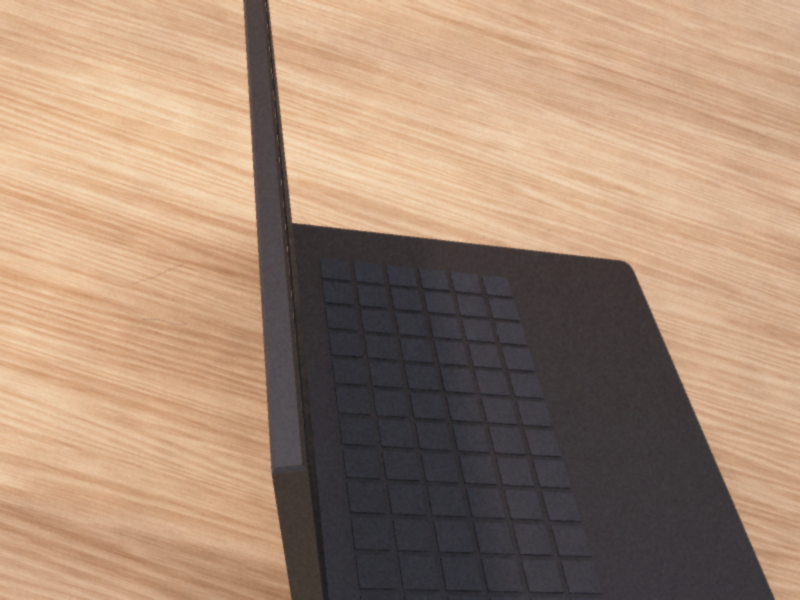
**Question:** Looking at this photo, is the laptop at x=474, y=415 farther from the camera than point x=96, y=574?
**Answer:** yes

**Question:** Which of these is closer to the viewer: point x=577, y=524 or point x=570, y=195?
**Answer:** point x=577, y=524

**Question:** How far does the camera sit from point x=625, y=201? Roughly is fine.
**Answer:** about 737 mm

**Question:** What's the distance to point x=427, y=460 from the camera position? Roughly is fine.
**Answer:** about 503 mm

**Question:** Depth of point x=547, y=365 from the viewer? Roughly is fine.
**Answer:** about 575 mm

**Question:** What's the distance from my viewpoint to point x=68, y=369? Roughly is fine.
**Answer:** about 504 mm

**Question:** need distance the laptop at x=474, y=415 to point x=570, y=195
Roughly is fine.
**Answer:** about 243 mm

